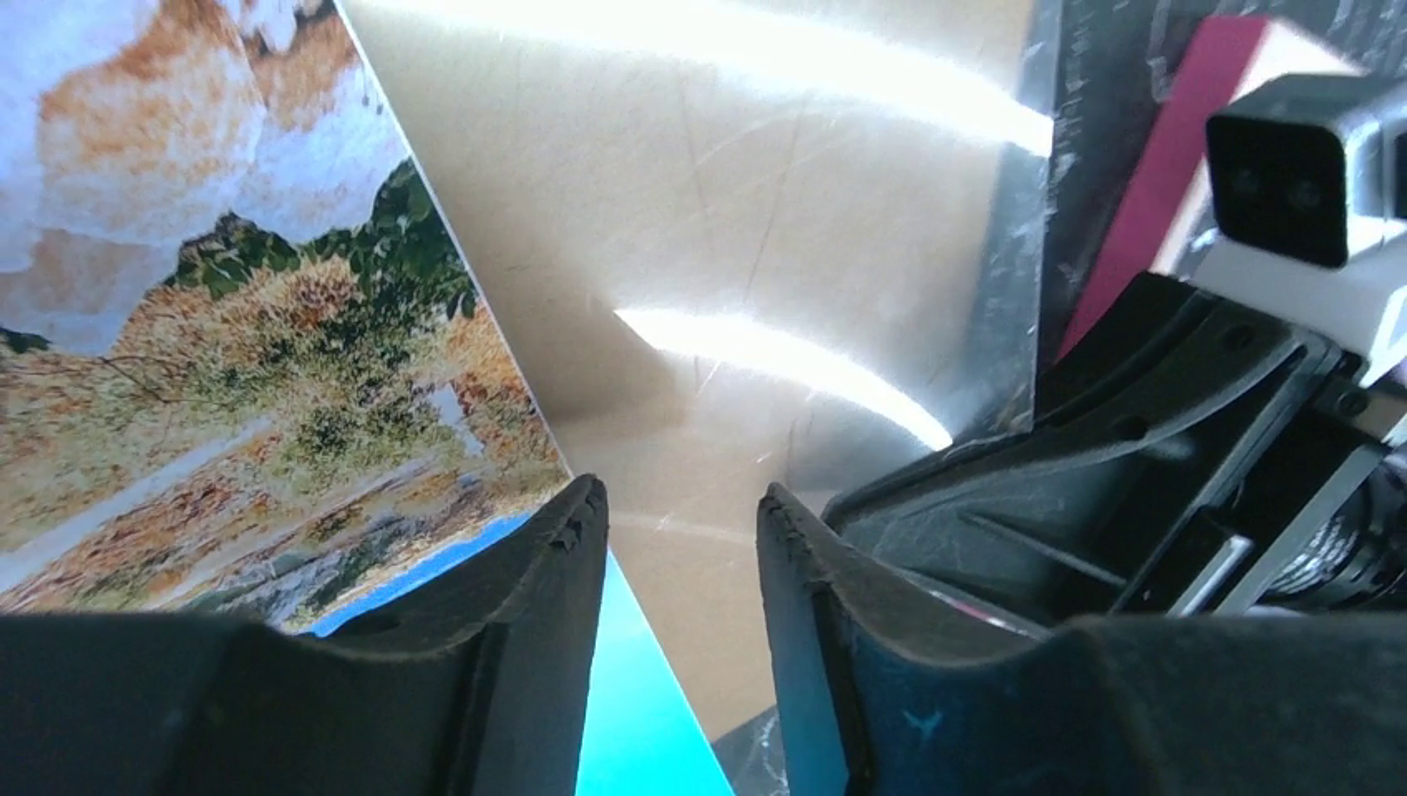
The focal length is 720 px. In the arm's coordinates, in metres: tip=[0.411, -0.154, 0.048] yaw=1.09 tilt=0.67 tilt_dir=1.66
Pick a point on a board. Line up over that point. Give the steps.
Board: pixel (747, 216)
Where the gripper would land: (624, 438)
Offset right in the image ≈ 0.032 m
Offset up in the image ≈ 0.047 m
Image right, in the arm's axes = (cos(yaw), sin(yaw)) = (cos(1.09), sin(1.09)) = (0.462, 0.887)
Image up, in the arm's axes = (-sin(yaw), cos(yaw)) = (-0.887, 0.462)
Move = offset right · image right + offset up · image up = 0.032 · (0.462, 0.887) + 0.047 · (-0.887, 0.462) = (-0.027, 0.050) m
Goal = tip + move = (0.411, -0.154) + (-0.027, 0.050) = (0.384, -0.104) m
Distance to move = √((-0.027)² + 0.050²) = 0.057 m
Lined up to begin with (within 0.02 m)? 0.057 ≥ 0.02, so no
